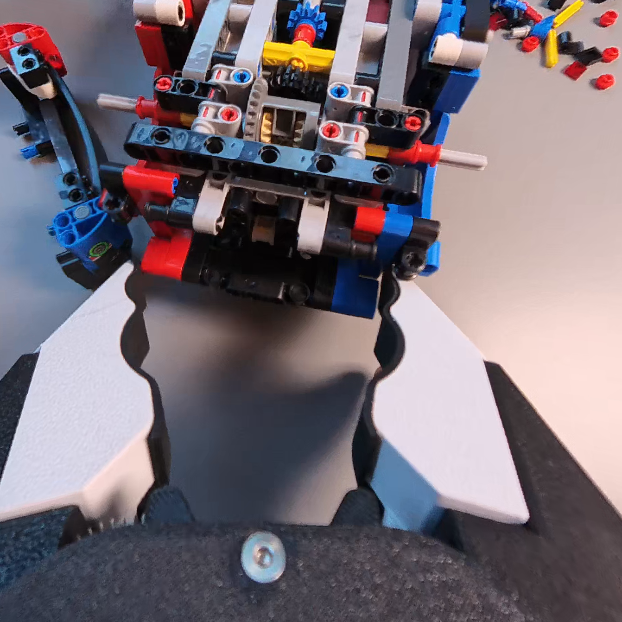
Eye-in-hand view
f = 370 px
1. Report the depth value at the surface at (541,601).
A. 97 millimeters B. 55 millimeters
B
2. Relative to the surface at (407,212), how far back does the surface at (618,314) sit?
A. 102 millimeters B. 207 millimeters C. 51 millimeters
C
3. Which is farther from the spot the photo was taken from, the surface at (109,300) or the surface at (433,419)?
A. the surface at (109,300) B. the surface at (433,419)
A
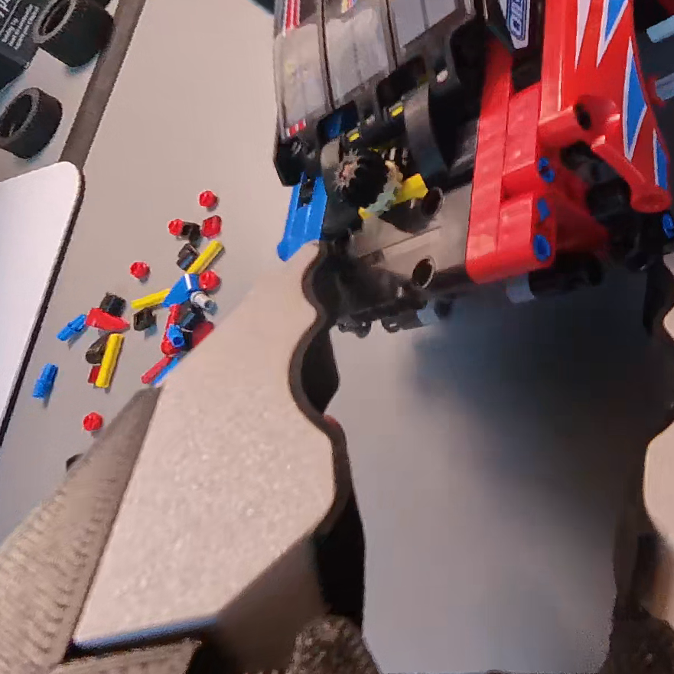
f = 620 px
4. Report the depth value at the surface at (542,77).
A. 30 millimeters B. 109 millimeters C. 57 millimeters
B
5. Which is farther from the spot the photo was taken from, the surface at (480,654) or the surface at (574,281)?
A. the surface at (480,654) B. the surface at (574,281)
A
